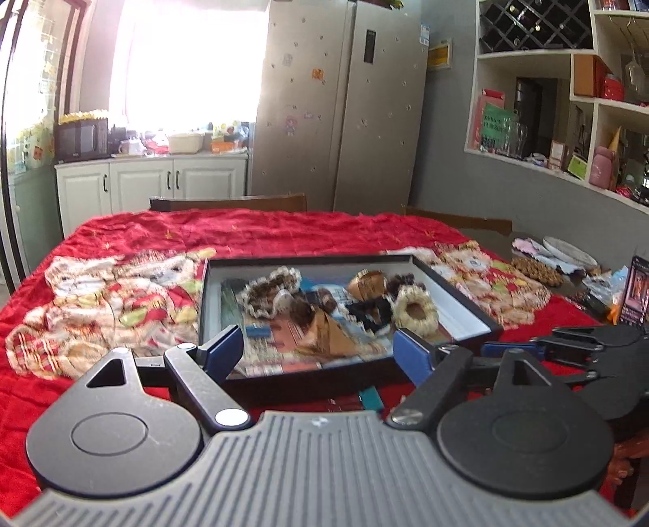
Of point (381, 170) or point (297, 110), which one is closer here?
point (297, 110)

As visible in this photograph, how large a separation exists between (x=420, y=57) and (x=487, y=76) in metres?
0.423

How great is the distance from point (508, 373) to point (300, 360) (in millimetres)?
232

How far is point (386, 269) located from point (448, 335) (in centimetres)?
16.1

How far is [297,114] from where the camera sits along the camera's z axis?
4.531ft

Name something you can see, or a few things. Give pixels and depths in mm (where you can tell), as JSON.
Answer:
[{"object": "dark box", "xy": [637, 292]}, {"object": "plate", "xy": [568, 249], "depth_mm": 713}, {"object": "cream scrunchie", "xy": [415, 314]}, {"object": "brown lace scrunchie", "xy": [271, 288]}, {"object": "shallow black tray", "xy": [308, 259], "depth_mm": 431}]

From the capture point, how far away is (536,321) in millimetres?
386

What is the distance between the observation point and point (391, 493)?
38 millimetres

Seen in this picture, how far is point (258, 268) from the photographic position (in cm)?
41.0

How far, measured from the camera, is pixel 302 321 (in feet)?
1.057

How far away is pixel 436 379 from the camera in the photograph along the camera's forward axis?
0.253 feet

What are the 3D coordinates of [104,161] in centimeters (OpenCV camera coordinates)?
(-137.0, -60.3, 147.3)

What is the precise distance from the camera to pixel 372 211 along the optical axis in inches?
66.70

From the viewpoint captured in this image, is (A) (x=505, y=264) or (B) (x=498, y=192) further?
(B) (x=498, y=192)

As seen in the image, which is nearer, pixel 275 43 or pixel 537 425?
pixel 537 425

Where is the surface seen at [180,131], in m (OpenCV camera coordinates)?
(-0.893, -0.801, 1.652)

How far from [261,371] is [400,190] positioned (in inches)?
63.48

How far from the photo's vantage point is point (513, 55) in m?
0.910
